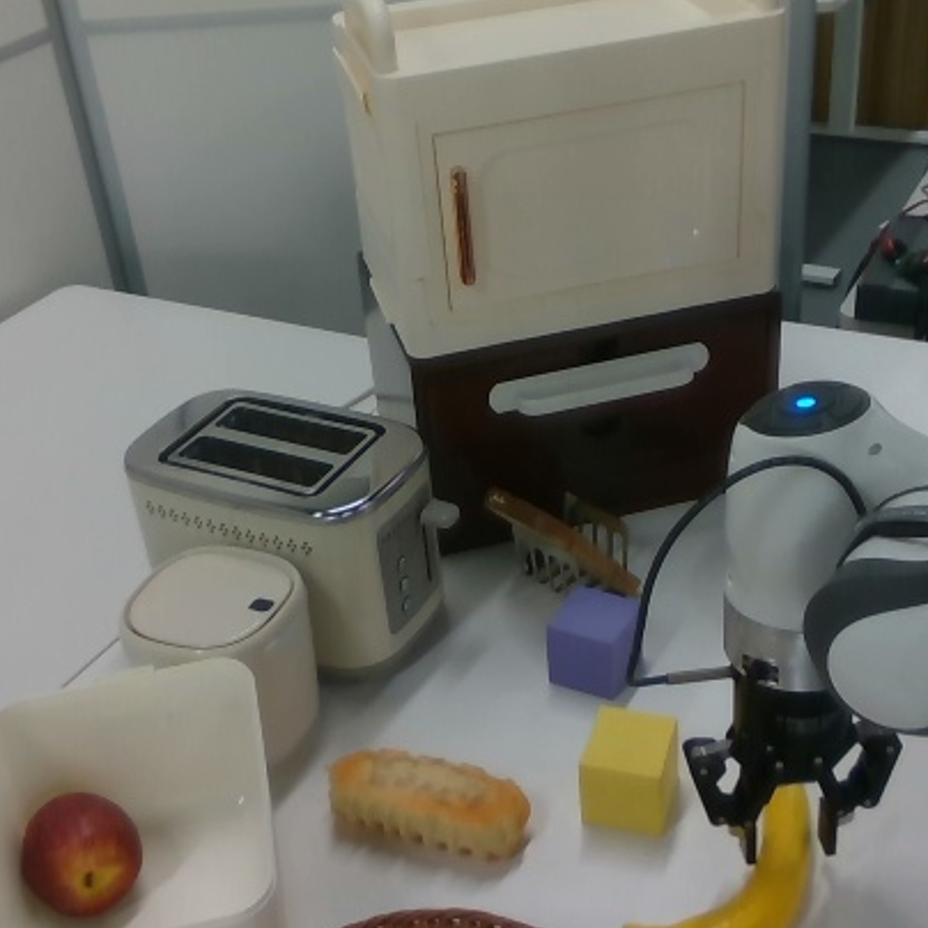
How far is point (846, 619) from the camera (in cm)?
69.7
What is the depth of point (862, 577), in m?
0.701
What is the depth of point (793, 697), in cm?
85.5
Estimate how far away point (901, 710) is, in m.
0.693
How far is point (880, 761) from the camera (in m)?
0.918
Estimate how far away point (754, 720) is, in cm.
87.8
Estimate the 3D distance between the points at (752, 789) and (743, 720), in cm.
6.7
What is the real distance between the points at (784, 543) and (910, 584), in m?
0.114
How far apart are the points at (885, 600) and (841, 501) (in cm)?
9.6
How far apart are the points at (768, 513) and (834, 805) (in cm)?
26.5
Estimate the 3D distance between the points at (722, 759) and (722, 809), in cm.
3.9
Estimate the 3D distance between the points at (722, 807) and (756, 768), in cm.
3.8
